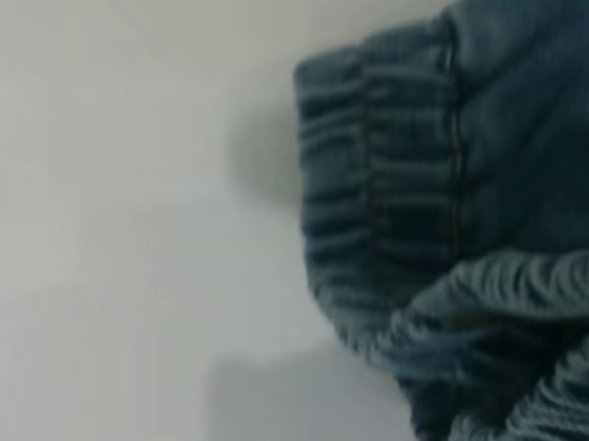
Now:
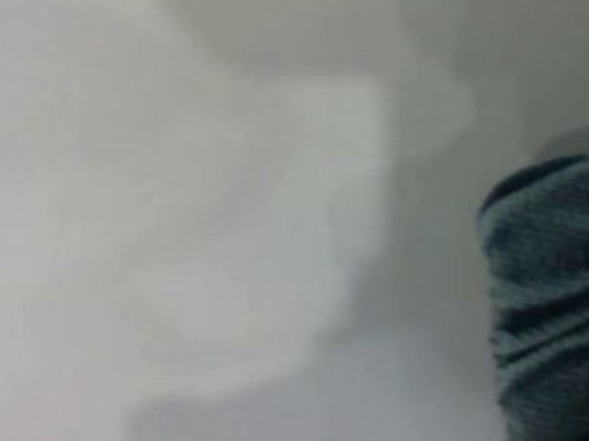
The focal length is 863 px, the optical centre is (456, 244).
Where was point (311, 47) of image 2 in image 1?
[324, 16]
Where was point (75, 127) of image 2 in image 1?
[195, 36]
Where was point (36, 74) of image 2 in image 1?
[181, 6]
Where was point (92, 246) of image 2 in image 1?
[190, 98]
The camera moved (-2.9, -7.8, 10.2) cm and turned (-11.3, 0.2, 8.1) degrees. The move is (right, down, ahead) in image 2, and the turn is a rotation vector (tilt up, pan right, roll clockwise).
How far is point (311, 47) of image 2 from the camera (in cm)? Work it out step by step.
In image 1: (324, 16)
Lens distortion: small
Without the rotation = (324, 16) rotated by (11.3, -0.2, -8.1) degrees = (265, -155)
Shift in y = -155 − 47 = -202 px
Pixels from centre = -155 − 244 = -399 px
Depth = (focal length × move down − pixels from centre × move ahead) ÷ shift = (863 × (-7.8) − (-399) × 10.2) ÷ (-202) = (-6731.4 − (-4069.8)) ÷ (-202) = -2661.6 ÷ (-202) = 13.2 cm
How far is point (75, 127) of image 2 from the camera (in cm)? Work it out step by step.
In image 1: (195, 36)
Lens distortion: small
Without the rotation = (195, 36) rotated by (11.3, -0.2, -8.1) degrees = (133, -112)
Shift in y = -112 − 127 = -239 px
Pixels from centre = -112 − 244 = -356 px
Depth = (focal length × move down − pixels from centre × move ahead) ÷ shift = (863 × (-7.8) − (-356) × 10.2) ÷ (-239) = (-6731.4 − (-3631.2)) ÷ (-239) = -3100.2 ÷ (-239) = 13.0 cm
